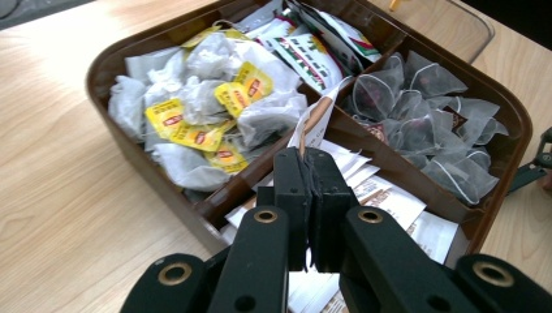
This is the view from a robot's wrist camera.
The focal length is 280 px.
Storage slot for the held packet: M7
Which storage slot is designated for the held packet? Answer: Slot M7
What depth does the camera see the spot at pixel (223,151) at, in m? Reply in plain English. Answer: The spot at pixel (223,151) sits about 0.20 m away.
Depth estimate for the spot at pixel (124,77), please. Report lengths in m. Reply in plain English. Answer: That's 0.20 m.
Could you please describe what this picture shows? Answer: The picture shows a dark gripper holding a packet above a brown compartmented container filled with yellow-tagged white packets, translucent mesh bags and paper sachets, all on a light wood-grain surface.
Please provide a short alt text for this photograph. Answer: A black gripper reaches into a divided container of assorted packets and bags on a wooden surface.
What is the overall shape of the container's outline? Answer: Roughly rectangular with rounded corners
